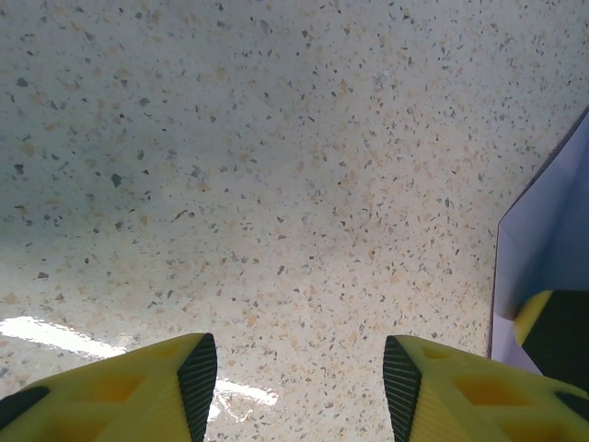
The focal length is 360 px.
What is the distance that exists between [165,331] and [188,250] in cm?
3.3

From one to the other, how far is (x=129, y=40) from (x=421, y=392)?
0.437ft

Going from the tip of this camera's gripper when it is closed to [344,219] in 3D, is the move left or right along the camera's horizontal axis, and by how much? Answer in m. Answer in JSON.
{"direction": "right", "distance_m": 0.022}

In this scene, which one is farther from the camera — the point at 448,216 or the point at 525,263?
the point at 525,263

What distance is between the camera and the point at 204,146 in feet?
0.44

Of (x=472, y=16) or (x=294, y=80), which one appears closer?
(x=294, y=80)

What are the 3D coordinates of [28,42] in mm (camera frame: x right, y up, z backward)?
(-82, 55, -109)

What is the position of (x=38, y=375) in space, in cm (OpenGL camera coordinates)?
(-8.9, -5.4, -12.4)

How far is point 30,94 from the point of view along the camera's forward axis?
0.11 m

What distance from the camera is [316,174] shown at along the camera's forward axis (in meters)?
0.15

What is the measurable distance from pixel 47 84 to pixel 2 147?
0.079ft

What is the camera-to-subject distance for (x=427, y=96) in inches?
6.79

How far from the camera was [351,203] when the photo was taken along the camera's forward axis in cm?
16.4

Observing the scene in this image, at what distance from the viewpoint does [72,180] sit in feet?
0.39

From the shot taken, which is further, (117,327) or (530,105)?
(530,105)

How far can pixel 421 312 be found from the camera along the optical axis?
0.19 metres

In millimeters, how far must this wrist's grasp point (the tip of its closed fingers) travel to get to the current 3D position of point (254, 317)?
64

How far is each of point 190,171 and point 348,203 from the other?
0.232 ft

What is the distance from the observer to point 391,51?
0.528 ft

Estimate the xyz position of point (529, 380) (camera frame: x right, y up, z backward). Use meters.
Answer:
(0.043, -0.029, -0.065)

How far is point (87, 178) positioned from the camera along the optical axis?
0.12m

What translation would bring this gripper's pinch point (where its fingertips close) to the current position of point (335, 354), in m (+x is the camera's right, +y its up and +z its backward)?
(0.019, -0.031, -0.081)

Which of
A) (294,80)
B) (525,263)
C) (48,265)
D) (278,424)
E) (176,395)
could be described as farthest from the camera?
(525,263)

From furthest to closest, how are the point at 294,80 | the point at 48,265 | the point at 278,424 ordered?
the point at 278,424 > the point at 294,80 > the point at 48,265

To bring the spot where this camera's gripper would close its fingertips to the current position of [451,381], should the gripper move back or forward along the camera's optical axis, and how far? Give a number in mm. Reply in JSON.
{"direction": "back", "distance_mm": 27}

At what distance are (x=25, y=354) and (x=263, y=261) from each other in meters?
0.09

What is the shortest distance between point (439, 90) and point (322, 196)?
3.20 inches
